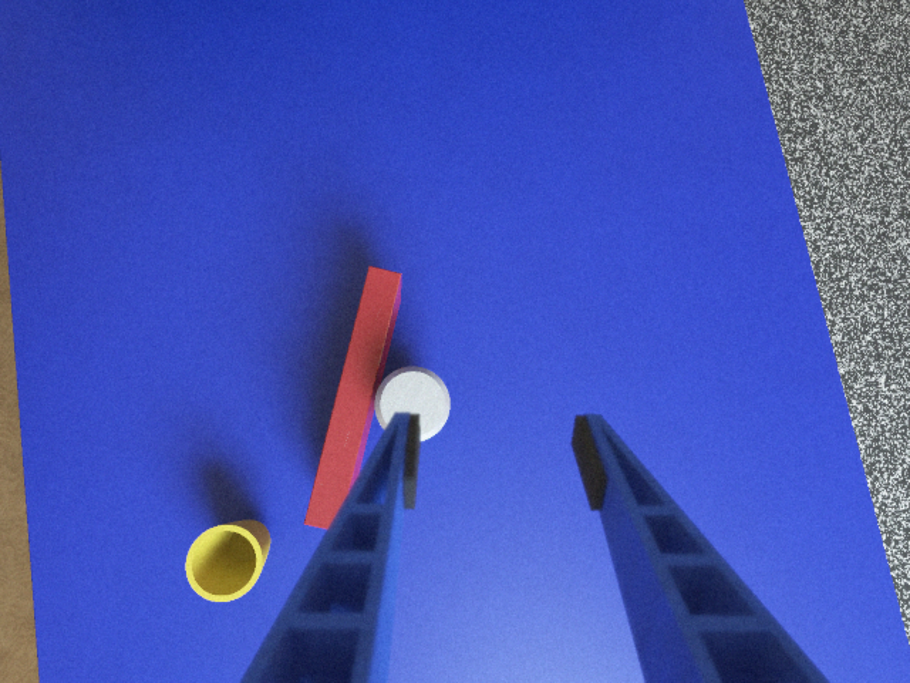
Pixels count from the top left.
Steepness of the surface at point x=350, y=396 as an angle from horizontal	0 degrees
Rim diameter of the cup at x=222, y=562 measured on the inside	4.8 cm
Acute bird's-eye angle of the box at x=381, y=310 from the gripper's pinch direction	78 degrees
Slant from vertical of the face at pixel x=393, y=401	90 degrees
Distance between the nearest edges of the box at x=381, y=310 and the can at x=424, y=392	0.4 cm
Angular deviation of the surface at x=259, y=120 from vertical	90 degrees
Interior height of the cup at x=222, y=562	6.2 cm
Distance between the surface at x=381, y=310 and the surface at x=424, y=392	8.0 cm
